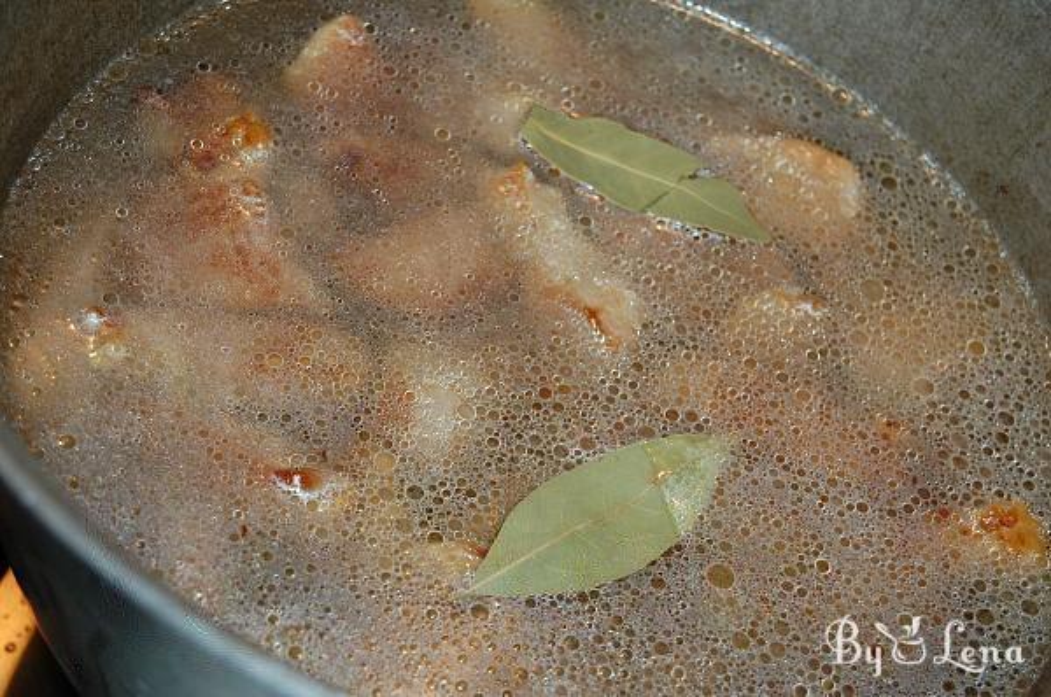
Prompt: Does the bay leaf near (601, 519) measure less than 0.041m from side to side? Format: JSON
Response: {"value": true}

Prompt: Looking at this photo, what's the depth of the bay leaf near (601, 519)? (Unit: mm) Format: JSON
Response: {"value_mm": 527}

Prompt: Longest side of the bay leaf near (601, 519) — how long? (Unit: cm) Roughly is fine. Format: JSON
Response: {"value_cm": 7}

